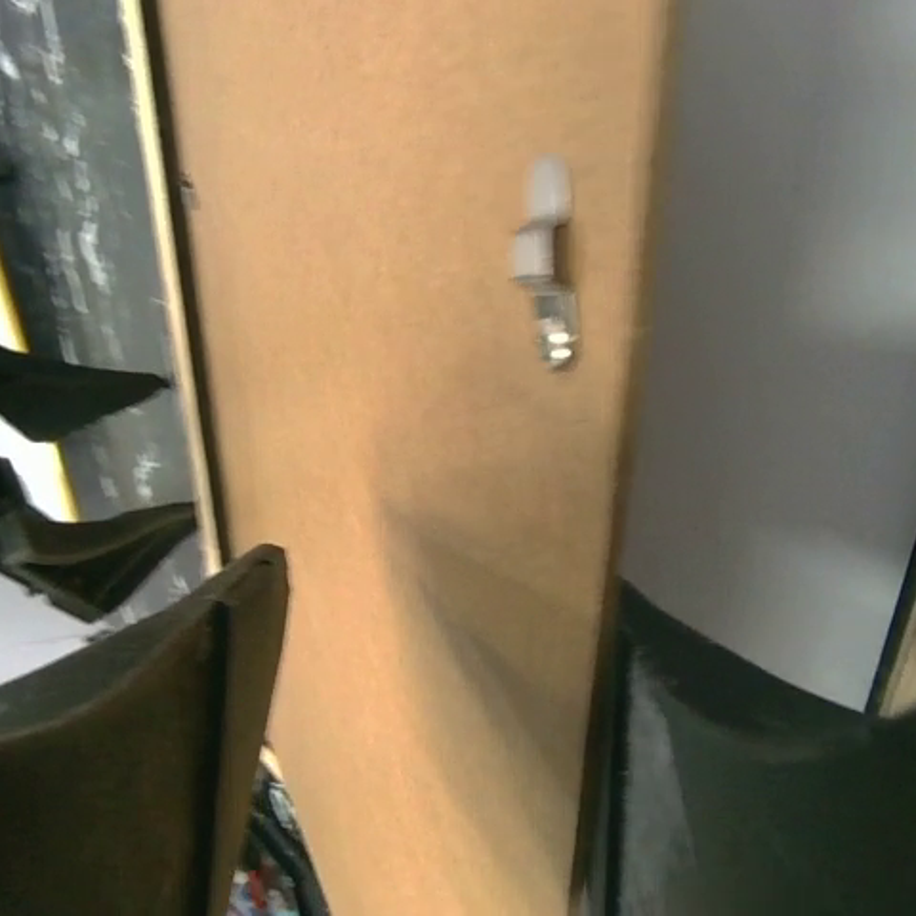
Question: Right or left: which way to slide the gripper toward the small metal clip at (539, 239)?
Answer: right

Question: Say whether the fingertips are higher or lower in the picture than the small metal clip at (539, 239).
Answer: lower

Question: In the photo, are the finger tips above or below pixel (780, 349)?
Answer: below

